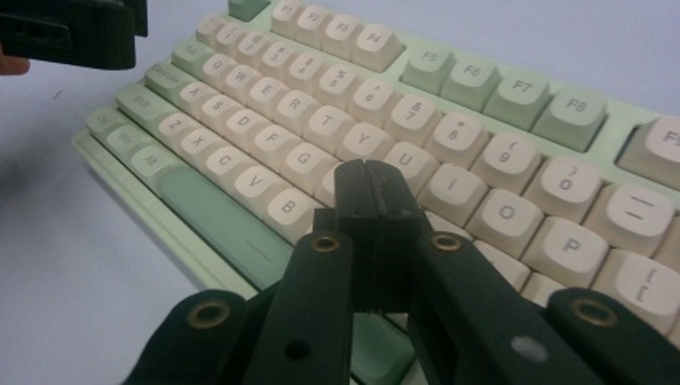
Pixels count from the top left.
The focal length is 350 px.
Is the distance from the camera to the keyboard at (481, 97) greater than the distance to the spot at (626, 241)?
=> yes
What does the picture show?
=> A black robotic gripper is positioned over a cream and green keyboard on a pale surface, with another dark object at the upper left.
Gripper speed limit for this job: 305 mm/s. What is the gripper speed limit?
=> The gripper speed limit is 305 mm/s.
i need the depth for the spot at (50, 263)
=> ~16.2 cm
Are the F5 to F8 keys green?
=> Yes, those keys are light green.
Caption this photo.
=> Black gripper above a keyboard
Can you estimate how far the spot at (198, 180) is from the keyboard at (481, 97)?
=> ~11.6 cm
